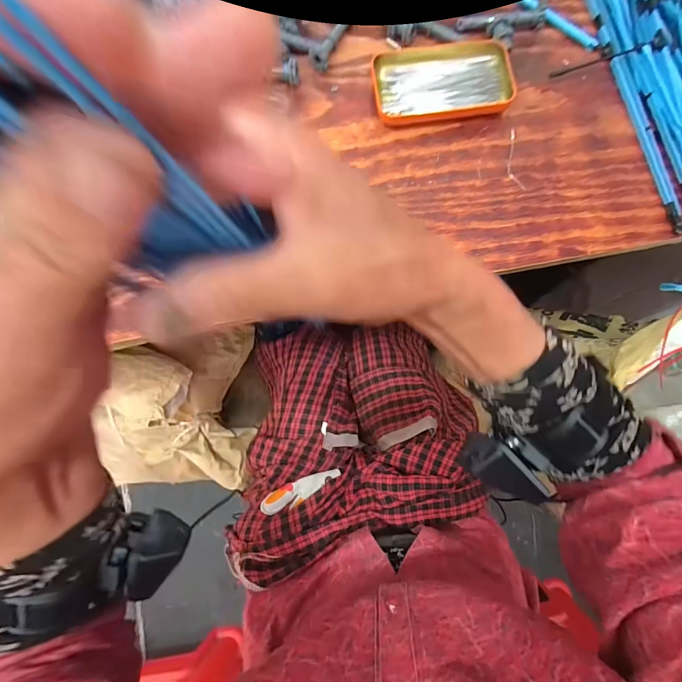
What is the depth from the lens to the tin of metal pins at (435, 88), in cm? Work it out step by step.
Opposite edges: (373, 91), (513, 73)
Real size across the view: about 15.0 cm
Size in pixels = sqrt((513 - 373)^2 + (91 - 73)^2) = 141 px
Focal length: about 350 px
Distance = focal length * real size / size in pixels = 350 * 15.0 / 141 = 37.2 cm
